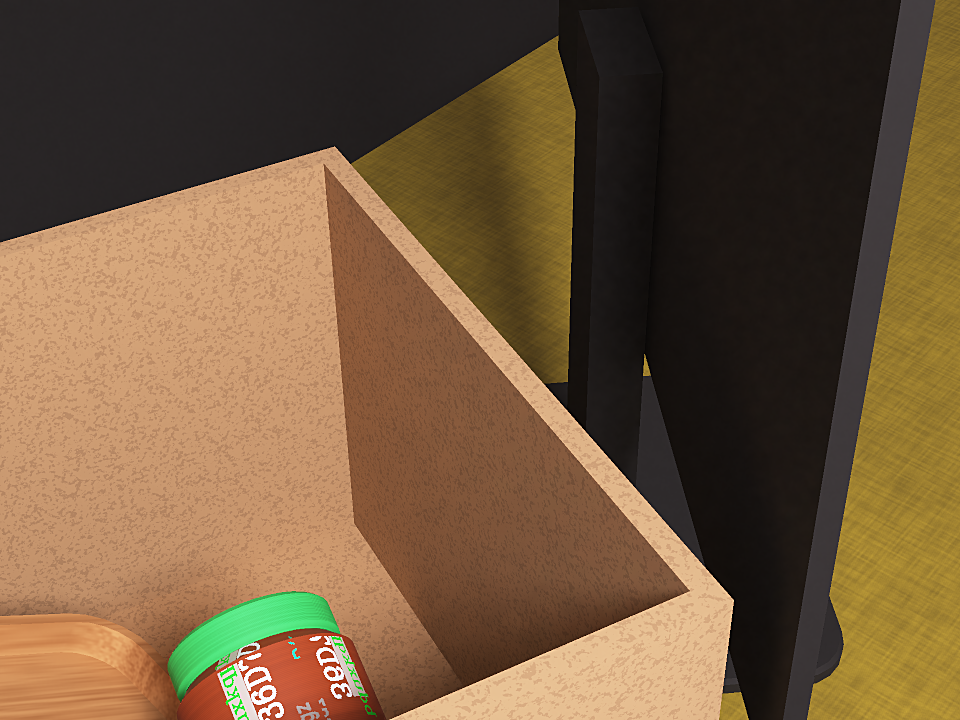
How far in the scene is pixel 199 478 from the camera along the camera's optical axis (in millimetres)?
777

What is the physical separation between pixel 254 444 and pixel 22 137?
55.5 centimetres

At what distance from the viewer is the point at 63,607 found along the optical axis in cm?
78.2

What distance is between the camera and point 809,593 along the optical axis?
49.6 cm

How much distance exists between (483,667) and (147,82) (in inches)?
29.02

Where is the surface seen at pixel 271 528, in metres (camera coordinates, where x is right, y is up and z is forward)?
(-0.103, -0.083, 0.819)

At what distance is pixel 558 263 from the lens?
3.352 feet

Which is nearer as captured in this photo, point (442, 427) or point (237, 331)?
point (442, 427)

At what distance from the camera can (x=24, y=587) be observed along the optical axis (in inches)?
30.03

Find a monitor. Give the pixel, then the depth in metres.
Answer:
[738,284], 0.550 metres

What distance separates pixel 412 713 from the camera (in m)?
0.480

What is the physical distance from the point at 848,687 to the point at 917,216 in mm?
395

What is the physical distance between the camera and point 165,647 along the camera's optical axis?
0.783 metres

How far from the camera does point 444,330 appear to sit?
63.9 centimetres

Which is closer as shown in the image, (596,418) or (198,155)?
(596,418)

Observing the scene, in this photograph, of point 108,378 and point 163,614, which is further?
point 163,614

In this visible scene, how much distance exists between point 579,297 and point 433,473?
0.108m

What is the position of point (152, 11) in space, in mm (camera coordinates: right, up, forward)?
(-255, 271, 1290)
